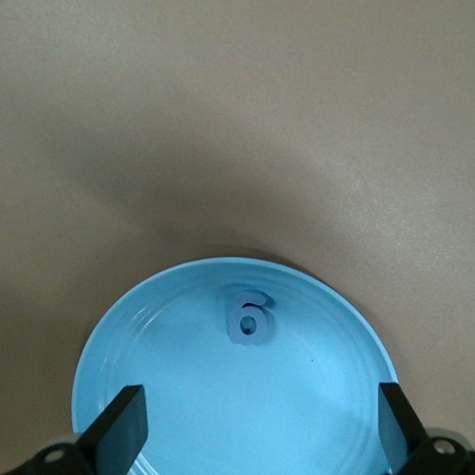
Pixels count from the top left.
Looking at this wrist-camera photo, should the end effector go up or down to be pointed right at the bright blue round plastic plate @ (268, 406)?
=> Down
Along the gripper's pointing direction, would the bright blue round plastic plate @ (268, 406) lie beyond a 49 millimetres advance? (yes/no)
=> Yes
